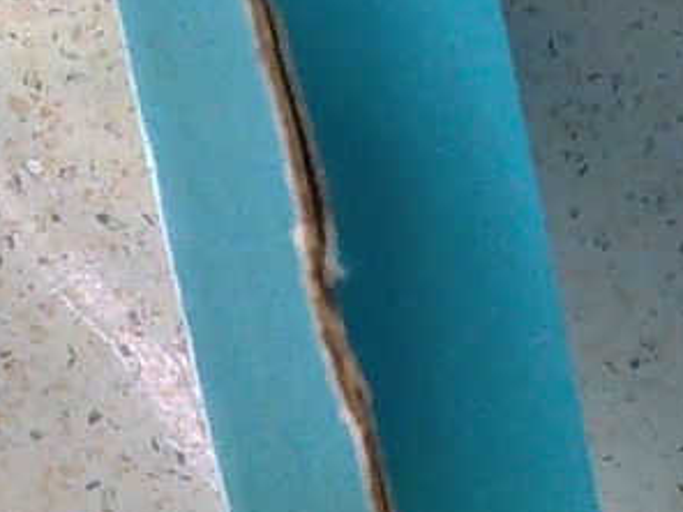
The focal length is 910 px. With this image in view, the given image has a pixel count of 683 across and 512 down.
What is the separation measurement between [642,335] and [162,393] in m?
0.107

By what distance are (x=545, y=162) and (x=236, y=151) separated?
0.135 m

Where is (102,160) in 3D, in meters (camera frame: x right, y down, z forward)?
(-0.051, -0.021, 0.207)

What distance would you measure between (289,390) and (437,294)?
13 mm

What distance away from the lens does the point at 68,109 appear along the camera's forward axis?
20.8 centimetres

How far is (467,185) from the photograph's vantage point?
64mm

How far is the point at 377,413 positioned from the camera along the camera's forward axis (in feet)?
0.214

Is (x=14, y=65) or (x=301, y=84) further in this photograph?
(x=14, y=65)

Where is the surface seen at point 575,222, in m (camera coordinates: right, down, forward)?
(0.050, -0.007, 0.189)

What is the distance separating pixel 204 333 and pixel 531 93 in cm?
13.6

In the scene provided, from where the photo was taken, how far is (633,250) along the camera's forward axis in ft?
0.613

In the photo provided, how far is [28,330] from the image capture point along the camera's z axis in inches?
8.47

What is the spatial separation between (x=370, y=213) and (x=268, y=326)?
0.011 metres

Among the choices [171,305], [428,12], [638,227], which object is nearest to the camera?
[428,12]

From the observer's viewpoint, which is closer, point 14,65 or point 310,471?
point 310,471

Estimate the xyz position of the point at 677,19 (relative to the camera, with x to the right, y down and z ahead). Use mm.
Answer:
(70, -49, 180)

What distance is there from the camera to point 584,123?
0.186m

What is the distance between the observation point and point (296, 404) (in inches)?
2.60

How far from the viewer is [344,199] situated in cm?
6.4

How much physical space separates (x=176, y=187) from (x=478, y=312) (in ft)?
0.076

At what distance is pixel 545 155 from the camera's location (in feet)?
0.618

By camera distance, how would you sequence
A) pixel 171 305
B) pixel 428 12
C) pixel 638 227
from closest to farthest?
1. pixel 428 12
2. pixel 638 227
3. pixel 171 305

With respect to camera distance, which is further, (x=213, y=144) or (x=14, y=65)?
(x=14, y=65)
